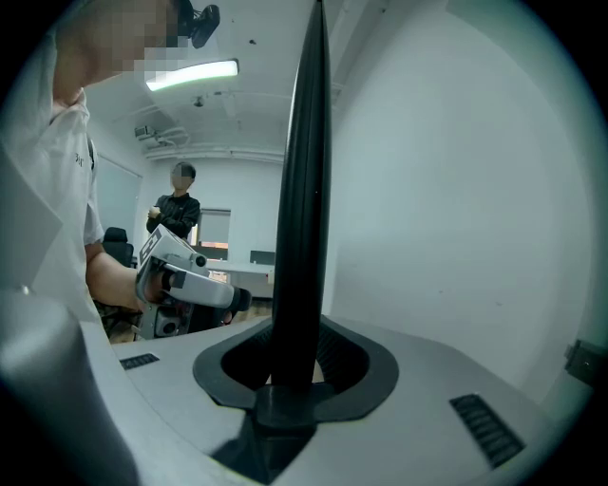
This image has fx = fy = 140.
<question>depth from camera for the black frame bar at pixel (304, 191)
Give it in feet. Format: JSON</question>
<answer>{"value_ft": 0.2}</answer>
<question>How far is the black frame bar at pixel (304, 191) located from pixel (194, 194)? Give it in feet. Format: JSON</question>
<answer>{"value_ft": 11.1}</answer>
<question>What's the depth of pixel (219, 149) in this frame? Give it in feet. Format: JSON</question>
<answer>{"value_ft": 7.1}</answer>
<question>what is distance of pixel (205, 200) to the camera
Give it in feet. Format: JSON</question>
<answer>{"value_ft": 8.1}</answer>
<question>I want the one farther from the camera, pixel (220, 158) or pixel (386, 121). Format: JSON</question>
<answer>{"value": "pixel (220, 158)"}</answer>
<question>Next, the distance between pixel (266, 228) and pixel (219, 149). Give it in feet. Format: JSON</question>
<answer>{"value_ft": 5.8}</answer>
